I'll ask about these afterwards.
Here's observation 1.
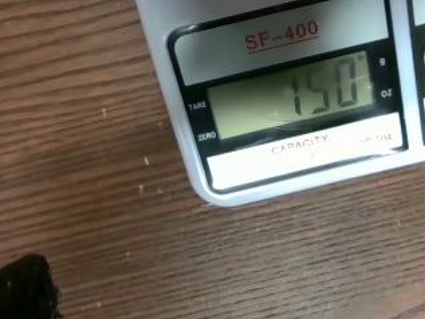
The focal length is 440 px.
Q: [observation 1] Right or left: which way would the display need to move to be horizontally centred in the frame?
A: Left.
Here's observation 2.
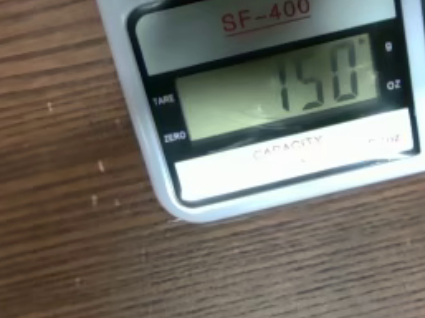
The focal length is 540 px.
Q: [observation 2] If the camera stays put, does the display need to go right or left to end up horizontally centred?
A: Left.
